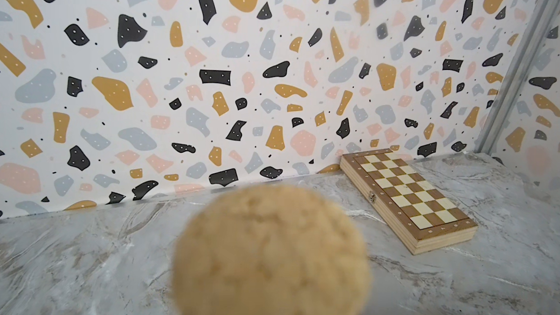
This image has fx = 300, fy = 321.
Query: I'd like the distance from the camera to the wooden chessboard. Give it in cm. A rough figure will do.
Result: 50cm.
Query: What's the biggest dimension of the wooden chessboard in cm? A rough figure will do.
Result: 24cm.
